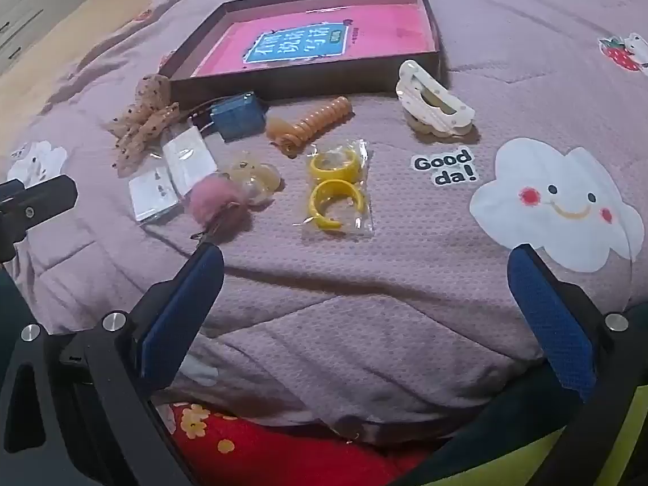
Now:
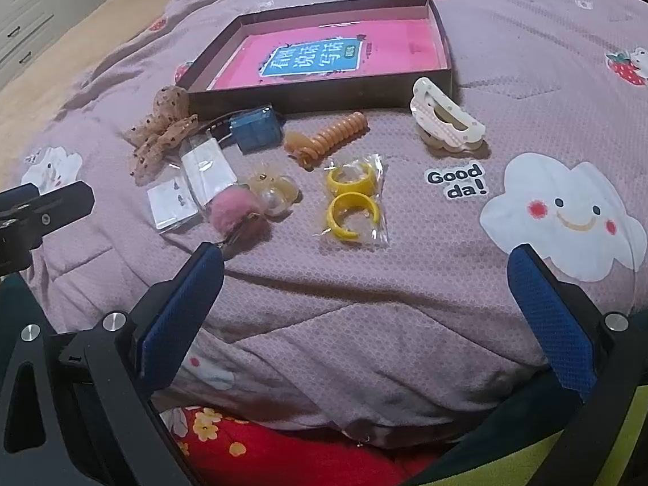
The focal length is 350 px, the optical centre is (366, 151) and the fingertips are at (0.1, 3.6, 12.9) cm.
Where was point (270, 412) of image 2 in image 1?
[257, 408]
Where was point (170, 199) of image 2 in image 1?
[151, 189]
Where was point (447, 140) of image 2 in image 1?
[434, 125]
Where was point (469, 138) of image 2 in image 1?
[457, 123]
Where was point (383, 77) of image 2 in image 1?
[369, 61]
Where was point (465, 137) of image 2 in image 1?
[454, 121]
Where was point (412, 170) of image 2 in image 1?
[398, 156]
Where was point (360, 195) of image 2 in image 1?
[344, 183]
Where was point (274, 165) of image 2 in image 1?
[255, 153]
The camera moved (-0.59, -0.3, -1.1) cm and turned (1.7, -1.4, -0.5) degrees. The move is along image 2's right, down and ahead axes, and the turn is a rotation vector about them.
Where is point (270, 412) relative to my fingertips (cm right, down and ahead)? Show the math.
Same point in image 1: (257, 408)
Lens distortion: too large to triangulate
Depth by eye: about 24.2 cm
Right of the camera: about -8.7 cm
Down from the camera: about 23.6 cm
From the fingertips = (right, down, depth) - fingertips = (-8.7, 23.6, 24.2) - (0.1, 3.6, 12.9) = (-8.8, 20.0, 11.3) cm
Between the fingers? no
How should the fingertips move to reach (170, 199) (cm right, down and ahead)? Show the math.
Same point in image 1: (151, 189)
Lens distortion: too large to triangulate
Depth by eye: about 27.5 cm
Right of the camera: about -17.5 cm
Down from the camera: about 4.3 cm
From the fingertips = (right, down, depth) - fingertips = (-17.5, 4.3, 27.5) - (0.1, 3.6, 12.9) = (-17.6, 0.7, 14.6) cm
Between the fingers? no
